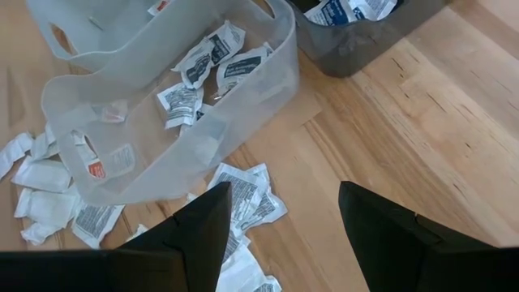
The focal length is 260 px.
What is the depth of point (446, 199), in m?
0.19
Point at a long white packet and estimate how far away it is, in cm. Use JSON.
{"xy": [19, 145], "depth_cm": 33.0}
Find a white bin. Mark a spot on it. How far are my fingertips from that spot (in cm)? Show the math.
Where the fingertips would meet: at (290, 191), depth ≈ 10.9 cm
White bin: at (170, 161), depth ≈ 18.3 cm
Forward = object depth − fingertip depth = 18.3 − 10.9 = 7.4 cm
Right of the fingertips ≈ -7.6 cm
Down from the fingertips ≈ -0.8 cm
Distance = √(forward² + right² + down²) = √(7.4² + (-7.6)² + (-0.8)²) = 10.6 cm
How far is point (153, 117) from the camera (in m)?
0.28
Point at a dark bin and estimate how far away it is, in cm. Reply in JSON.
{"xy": [341, 47], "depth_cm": 18.9}
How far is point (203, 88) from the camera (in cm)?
26.3
